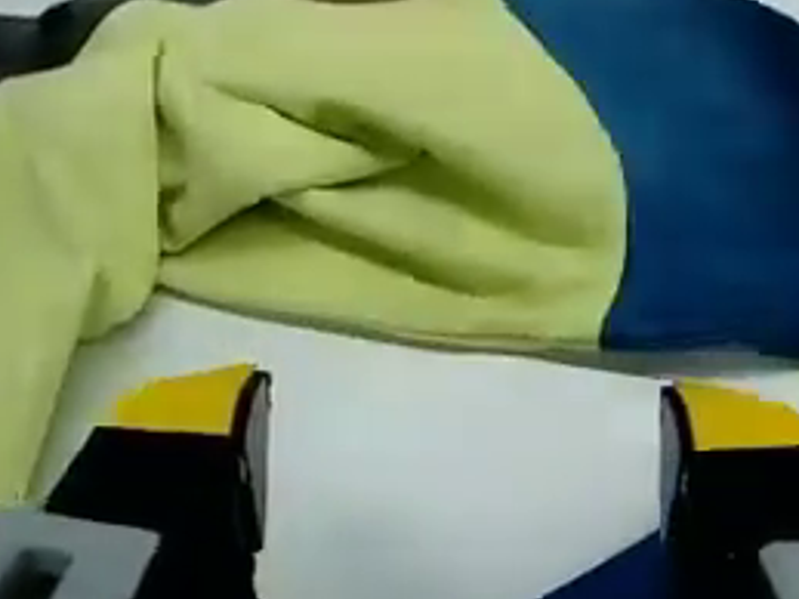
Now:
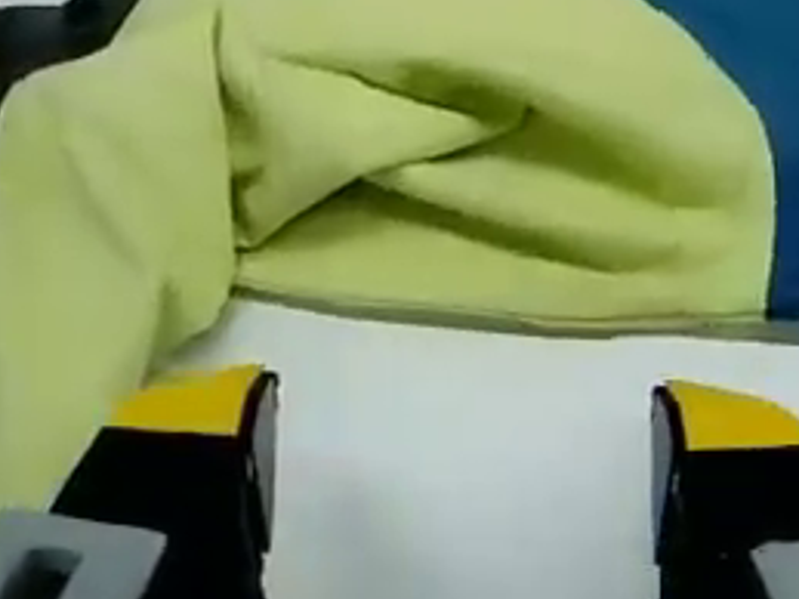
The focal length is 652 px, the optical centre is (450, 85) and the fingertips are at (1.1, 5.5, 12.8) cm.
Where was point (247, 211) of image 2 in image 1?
[171, 220]
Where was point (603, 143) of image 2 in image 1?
[483, 182]
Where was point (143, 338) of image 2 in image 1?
[74, 326]
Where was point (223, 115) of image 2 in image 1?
[157, 135]
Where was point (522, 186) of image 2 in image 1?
[408, 215]
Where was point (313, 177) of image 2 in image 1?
[228, 195]
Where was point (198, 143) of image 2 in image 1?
[135, 158]
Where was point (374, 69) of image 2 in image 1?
[291, 103]
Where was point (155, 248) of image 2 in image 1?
[93, 248]
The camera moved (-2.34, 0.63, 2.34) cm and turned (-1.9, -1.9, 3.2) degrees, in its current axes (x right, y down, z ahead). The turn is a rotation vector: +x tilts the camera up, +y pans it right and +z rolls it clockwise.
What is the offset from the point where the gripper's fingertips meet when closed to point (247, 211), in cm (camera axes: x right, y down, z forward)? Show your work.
In image 1: (171, 220)
Lens distortion: too large to triangulate
Depth by eye ≈ 17.7 cm
Right of the camera ≈ -5.8 cm
Down from the camera ≈ 3.6 cm
Offset = (right, down, depth) − fingertips = (-5.8, 3.6, 17.7) − (1.1, 5.5, 12.8) = (-6.9, -1.9, 4.9) cm
If I closed now, would that point be between the fingertips? no
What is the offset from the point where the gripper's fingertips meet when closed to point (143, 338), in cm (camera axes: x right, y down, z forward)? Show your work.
In image 1: (74, 326)
Lens distortion: too large to triangulate
Depth by eye ≈ 13.9 cm
Right of the camera ≈ -7.5 cm
Down from the camera ≈ 6.2 cm
Offset = (right, down, depth) − fingertips = (-7.5, 6.2, 13.9) − (1.1, 5.5, 12.8) = (-8.6, 0.7, 1.1) cm
If I closed now, would that point be between the fingertips? no
